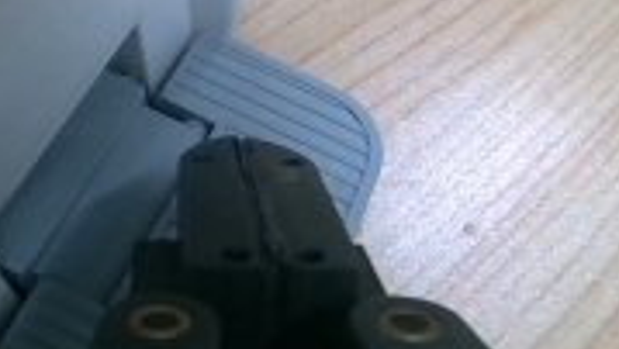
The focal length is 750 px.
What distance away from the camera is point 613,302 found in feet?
0.406

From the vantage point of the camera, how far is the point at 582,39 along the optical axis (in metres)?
0.147

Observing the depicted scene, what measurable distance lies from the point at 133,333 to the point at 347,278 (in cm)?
2.2

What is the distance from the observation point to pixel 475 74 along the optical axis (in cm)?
14.1

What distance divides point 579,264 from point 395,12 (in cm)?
5.5

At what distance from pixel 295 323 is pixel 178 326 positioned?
0.044ft

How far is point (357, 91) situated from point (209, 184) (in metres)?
0.056

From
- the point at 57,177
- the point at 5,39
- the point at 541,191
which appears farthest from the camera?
the point at 541,191

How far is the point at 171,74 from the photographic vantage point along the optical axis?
0.384 ft

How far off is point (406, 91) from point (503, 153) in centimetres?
1.9

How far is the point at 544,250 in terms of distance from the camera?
0.127 meters

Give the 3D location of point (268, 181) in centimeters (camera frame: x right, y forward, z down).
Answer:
(-0.5, 8.9, 0.1)

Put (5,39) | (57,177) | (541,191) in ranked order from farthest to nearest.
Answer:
(541,191) > (57,177) > (5,39)

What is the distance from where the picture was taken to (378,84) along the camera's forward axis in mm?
138

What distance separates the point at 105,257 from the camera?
93 millimetres

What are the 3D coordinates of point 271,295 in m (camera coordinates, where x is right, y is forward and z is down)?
(-0.004, 0.076, 0.012)

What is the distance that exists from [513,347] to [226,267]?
61mm

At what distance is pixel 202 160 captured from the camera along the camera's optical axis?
9.2 centimetres

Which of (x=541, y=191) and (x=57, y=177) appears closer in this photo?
(x=57, y=177)

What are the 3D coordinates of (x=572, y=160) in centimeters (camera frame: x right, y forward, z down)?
(4.2, 13.5, -0.2)

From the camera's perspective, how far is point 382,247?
12.4 cm

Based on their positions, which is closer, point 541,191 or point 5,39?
point 5,39
